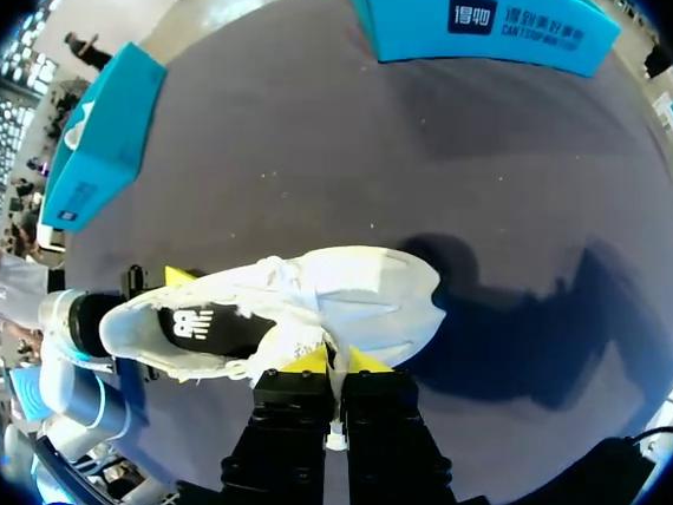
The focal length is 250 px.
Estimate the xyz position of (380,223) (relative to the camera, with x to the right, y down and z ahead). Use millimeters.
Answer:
(38, -25, 209)

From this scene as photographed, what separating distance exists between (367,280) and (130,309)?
0.21 metres

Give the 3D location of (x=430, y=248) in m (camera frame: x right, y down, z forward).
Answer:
(0.079, -0.004, 0.198)

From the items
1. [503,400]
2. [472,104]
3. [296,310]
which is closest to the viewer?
[296,310]

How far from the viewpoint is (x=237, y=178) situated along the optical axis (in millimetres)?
250

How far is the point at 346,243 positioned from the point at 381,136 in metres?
0.11

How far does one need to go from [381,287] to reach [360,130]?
16.6 centimetres

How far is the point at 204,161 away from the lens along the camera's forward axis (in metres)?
0.27

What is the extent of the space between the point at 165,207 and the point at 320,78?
0.26 metres

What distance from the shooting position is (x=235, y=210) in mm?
246

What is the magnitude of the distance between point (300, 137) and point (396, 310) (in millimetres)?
197

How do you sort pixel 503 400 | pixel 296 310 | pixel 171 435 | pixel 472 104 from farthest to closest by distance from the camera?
1. pixel 171 435
2. pixel 472 104
3. pixel 503 400
4. pixel 296 310

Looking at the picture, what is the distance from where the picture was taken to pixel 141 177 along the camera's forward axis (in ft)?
1.00

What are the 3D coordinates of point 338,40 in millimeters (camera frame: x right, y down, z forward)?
(2, -284, 243)

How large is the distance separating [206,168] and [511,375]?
1.321 ft

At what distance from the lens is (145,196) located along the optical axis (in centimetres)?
29.5

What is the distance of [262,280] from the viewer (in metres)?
0.13

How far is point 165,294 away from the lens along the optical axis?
0.545 feet

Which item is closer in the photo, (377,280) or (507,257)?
(377,280)

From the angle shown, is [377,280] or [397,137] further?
[397,137]

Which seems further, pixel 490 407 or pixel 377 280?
pixel 490 407

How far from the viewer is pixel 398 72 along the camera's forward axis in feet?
0.72

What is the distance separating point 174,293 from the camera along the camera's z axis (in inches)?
6.51
